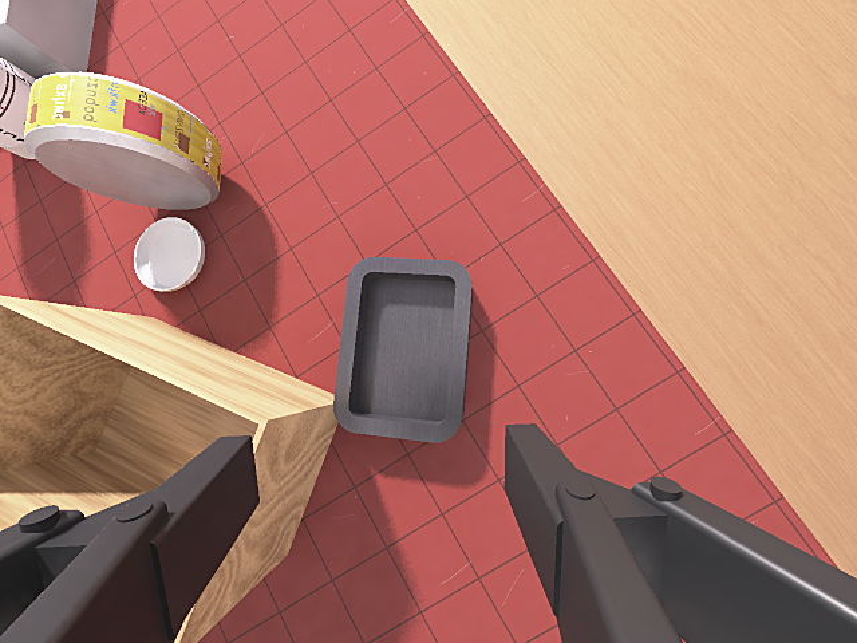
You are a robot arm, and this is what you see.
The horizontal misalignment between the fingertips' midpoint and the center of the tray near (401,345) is 0.04 m.
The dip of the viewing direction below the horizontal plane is 79 deg.
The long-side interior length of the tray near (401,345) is 0.08 m.
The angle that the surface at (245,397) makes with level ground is 90 deg.
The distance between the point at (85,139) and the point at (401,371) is 0.19 m.
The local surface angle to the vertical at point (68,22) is 0 deg.
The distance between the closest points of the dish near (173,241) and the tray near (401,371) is 0.11 m.
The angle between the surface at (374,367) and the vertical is 90 deg.
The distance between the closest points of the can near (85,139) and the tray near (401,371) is 0.10 m.
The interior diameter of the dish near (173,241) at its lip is 0.05 m.
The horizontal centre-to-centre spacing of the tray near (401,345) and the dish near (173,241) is 0.17 m.
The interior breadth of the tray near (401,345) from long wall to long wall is 0.05 m.
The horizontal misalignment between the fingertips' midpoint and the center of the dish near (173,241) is 0.20 m.
